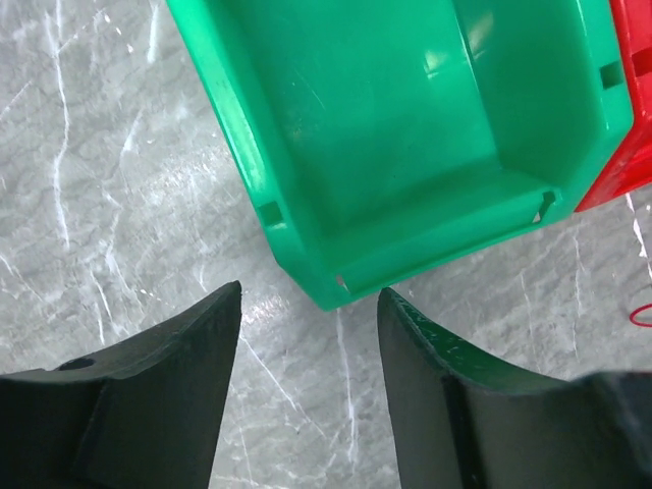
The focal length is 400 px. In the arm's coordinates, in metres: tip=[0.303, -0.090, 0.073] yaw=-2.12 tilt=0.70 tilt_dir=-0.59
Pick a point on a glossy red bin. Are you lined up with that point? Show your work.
Glossy red bin: pixel (628, 170)
Going straight down, the gripper lands at: (309, 290)
Offset right in the picture ≈ 0.128 m
Offset up in the picture ≈ 0.046 m
Picture right, in the arm's axes = (cos(yaw), sin(yaw)) = (cos(-2.12), sin(-2.12)) = (-0.522, -0.853)
Picture up, in the arm's axes = (-sin(yaw), cos(yaw)) = (0.853, -0.522)
Move = offset right × picture right + offset up × picture up = 0.128 × (-0.522, -0.853) + 0.046 × (0.853, -0.522) = (-0.028, -0.133) m
Target = tip + move = (0.303, -0.090) + (-0.028, -0.133) = (0.275, -0.223) m
Length of the move = √((-0.028)² + (-0.133)²) = 0.136 m
Lined up (within 0.02 m)? 0.136 ≥ 0.02, so no
